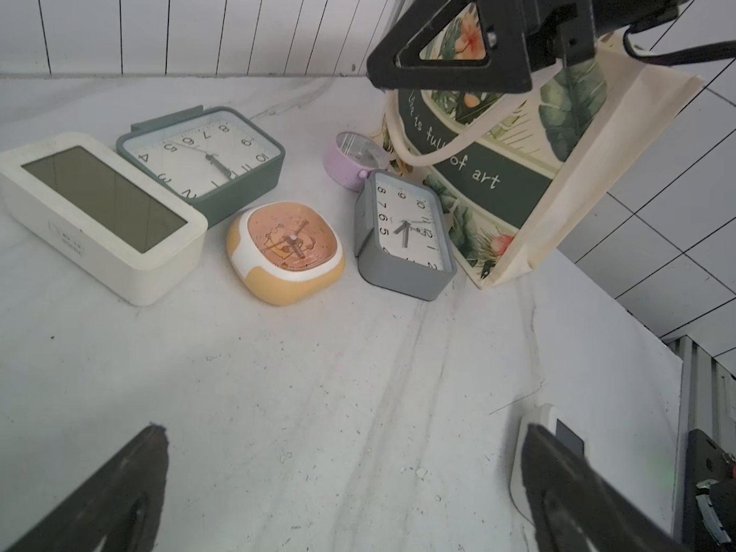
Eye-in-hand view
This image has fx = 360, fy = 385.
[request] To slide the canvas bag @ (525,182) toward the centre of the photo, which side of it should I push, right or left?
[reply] right
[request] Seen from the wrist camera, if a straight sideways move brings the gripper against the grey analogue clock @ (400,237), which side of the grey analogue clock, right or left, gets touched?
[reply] left
